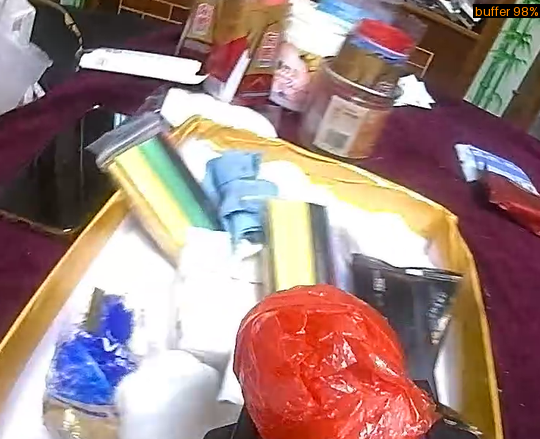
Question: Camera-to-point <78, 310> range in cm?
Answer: Roughly 21.8 centimetres.

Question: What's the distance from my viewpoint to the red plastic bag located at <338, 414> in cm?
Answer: Depth: 8.5 centimetres.

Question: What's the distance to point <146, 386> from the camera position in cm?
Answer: Around 14.7 centimetres.

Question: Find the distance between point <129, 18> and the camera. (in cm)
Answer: The depth is 127.9 centimetres.

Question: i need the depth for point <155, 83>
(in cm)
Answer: 45.9 centimetres or so.

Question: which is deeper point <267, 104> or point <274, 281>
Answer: Point <267, 104>, I'd say.

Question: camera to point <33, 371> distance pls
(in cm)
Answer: 18.3 centimetres, roughly.

